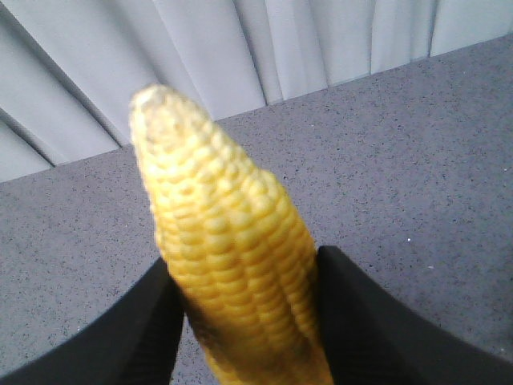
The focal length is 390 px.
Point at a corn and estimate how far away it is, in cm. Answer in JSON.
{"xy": [234, 240], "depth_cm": 9.3}
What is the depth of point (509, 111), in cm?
49.5
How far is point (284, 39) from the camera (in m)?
0.501
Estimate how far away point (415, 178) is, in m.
0.483
